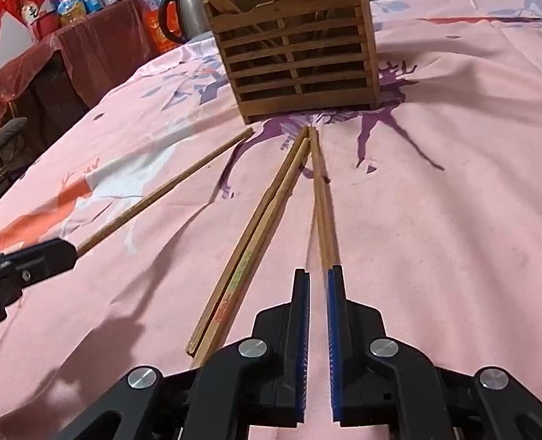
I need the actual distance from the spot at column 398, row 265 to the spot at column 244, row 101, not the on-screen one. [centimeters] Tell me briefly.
Just about 24.4 cm.
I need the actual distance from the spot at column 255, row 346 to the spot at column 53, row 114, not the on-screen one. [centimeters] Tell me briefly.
Just about 256.2 cm.
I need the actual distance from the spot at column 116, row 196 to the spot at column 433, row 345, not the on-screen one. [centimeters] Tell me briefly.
Just about 30.6 cm.
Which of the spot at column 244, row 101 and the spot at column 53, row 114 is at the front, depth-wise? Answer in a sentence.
The closer one is the spot at column 244, row 101.
